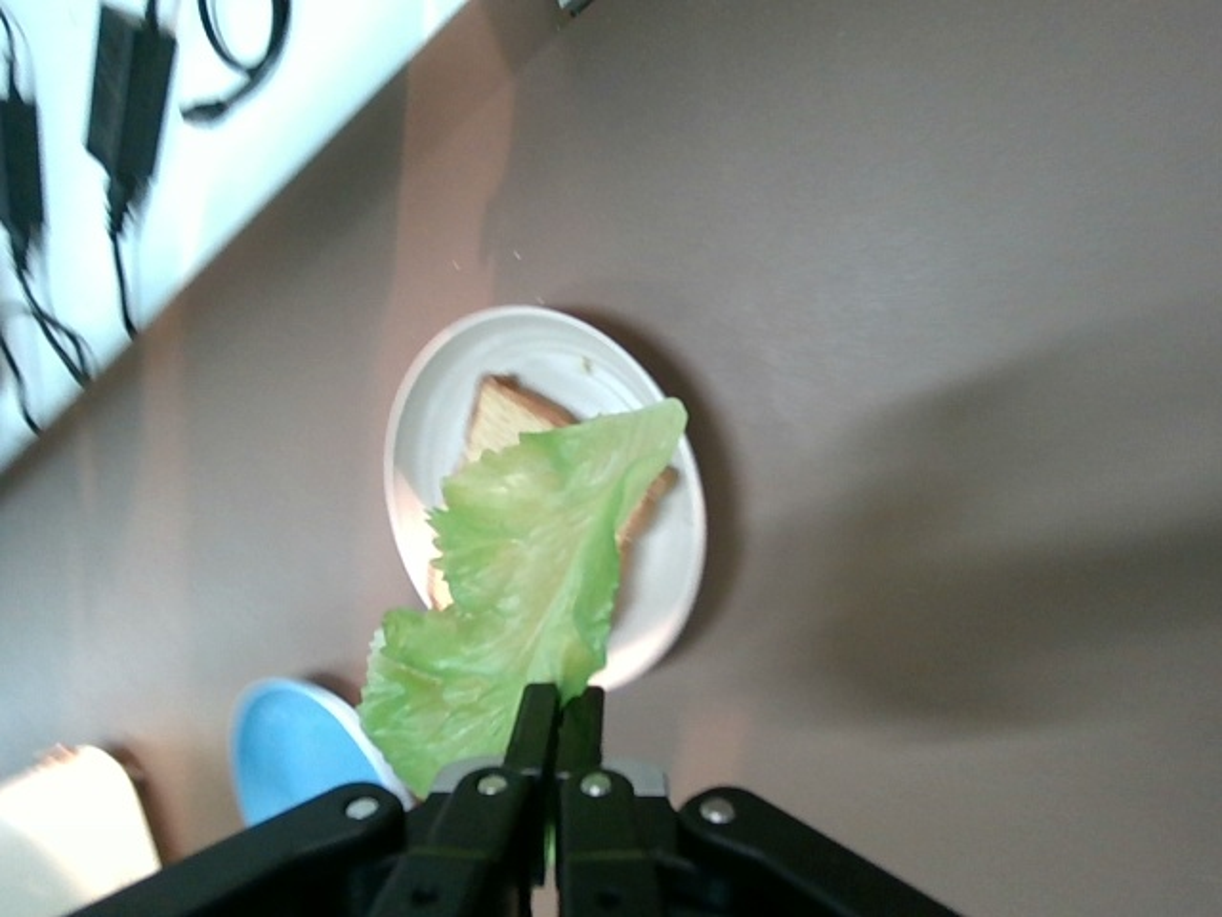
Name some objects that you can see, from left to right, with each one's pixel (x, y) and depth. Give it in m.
black power adapter: [134, 56], 0.496 m
blue bowl: [293, 742], 0.549 m
bread slice: [505, 409], 0.373 m
white plate: [552, 354], 0.372 m

